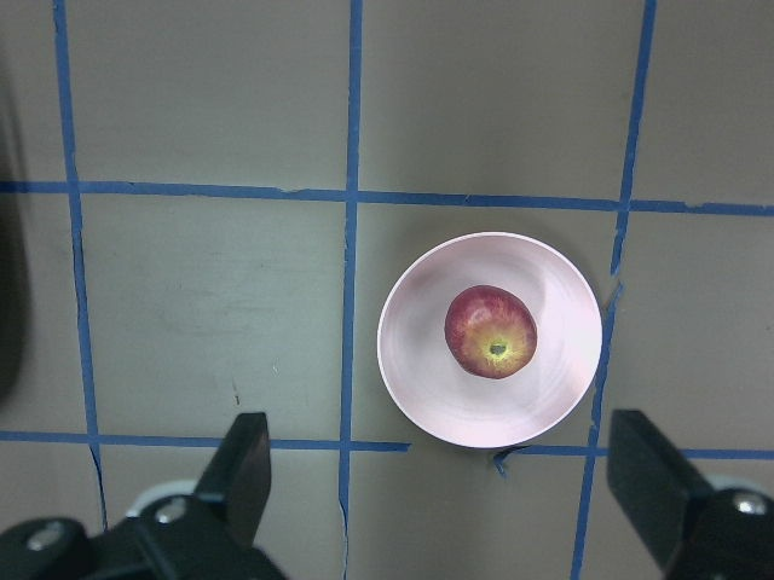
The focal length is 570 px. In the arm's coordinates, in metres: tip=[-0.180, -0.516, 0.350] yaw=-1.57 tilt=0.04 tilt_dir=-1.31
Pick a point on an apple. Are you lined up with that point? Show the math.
Apple: at (490, 331)
Going straight down, the gripper lands at: (403, 255)
Error right in the image ≈ 0.064 m
Error up in the image ≈ -0.050 m
Image right, in the arm's axes = (cos(yaw), sin(yaw)) = (cos(-1.57), sin(-1.57)) = (0.001, -1.000)
Image up, in the arm's axes = (-sin(yaw), cos(yaw)) = (1.000, 0.001)
Move = error right × image right + error up × image up = 0.064 × (0.001, -1.000) + (-0.050) × (1.000, 0.001) = (-0.050, -0.064) m
New position = tip + move = (-0.180, -0.516) + (-0.050, -0.064) = (-0.230, -0.580) m
Distance to move = √((-0.050)² + (-0.064)²) = 0.081 m
Lined up (within 0.02 m)? 0.081 ≥ 0.02, so no
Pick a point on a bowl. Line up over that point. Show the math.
Bowl: at (466, 410)
Going straight down, the gripper lands at: (403, 255)
Error right in the image ≈ 0.055 m
Error up in the image ≈ -0.143 m
Image right, in the arm's axes = (cos(yaw), sin(yaw)) = (cos(-1.57), sin(-1.57)) = (0.001, -1.000)
Image up, in the arm's axes = (-sin(yaw), cos(yaw)) = (1.000, 0.001)
Move = error right × image right + error up × image up = 0.055 × (0.001, -1.000) + (-0.143) × (1.000, 0.001) = (-0.143, -0.055) m
New position = tip + move = (-0.180, -0.516) + (-0.143, -0.055) = (-0.323, -0.571) m
Distance to move = √((-0.143)² + (-0.055)²) = 0.153 m
Lined up already (within 0.02 m)? 0.153 ≥ 0.02, so no
